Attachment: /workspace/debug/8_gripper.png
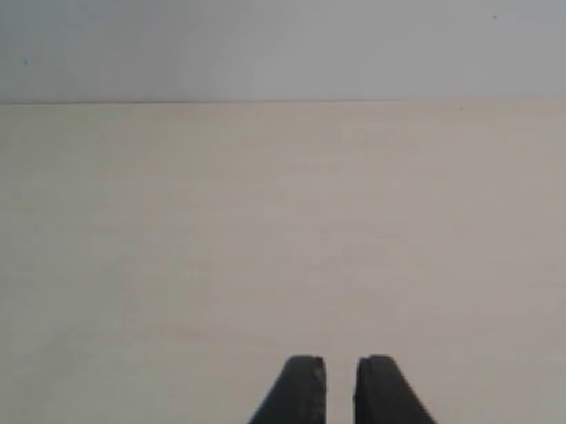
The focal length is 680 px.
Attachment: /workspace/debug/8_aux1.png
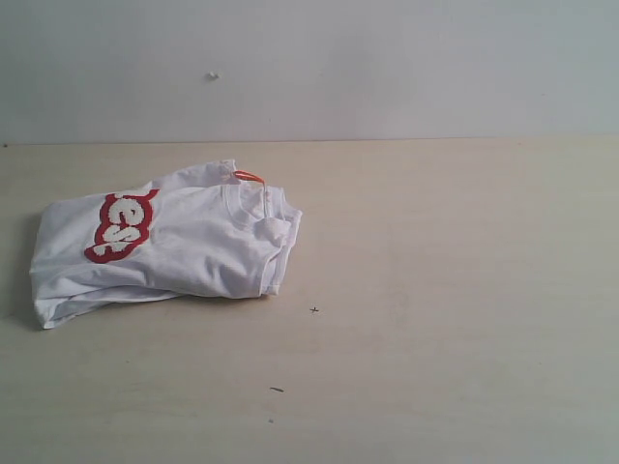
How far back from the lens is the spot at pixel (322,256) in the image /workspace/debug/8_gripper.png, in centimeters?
I'd say 45.9 cm.
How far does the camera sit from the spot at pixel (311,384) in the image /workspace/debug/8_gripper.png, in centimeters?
Estimated at 10.2 cm.
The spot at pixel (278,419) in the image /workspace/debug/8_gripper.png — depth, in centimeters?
Looks like 9.2 cm.
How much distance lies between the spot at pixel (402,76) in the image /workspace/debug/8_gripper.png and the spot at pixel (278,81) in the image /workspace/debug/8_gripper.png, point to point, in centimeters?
Approximately 12.2 cm.
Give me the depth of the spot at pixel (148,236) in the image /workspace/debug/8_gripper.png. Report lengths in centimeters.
49.4 cm.
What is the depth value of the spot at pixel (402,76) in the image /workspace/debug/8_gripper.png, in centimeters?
Approximately 65.3 cm.
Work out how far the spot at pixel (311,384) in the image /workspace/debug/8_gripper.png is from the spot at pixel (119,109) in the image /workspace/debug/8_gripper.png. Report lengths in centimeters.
That's roughly 62.1 cm.
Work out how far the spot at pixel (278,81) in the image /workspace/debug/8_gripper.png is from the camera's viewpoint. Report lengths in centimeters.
I'd estimate 67.3 cm.
